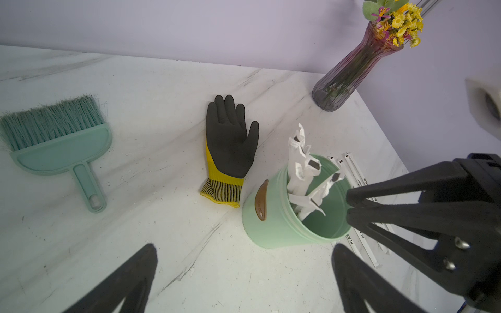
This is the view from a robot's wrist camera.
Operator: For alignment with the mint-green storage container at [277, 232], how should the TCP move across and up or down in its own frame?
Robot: 4.0 cm right and 9.9 cm down
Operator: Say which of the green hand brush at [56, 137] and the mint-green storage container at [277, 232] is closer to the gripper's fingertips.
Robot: the mint-green storage container
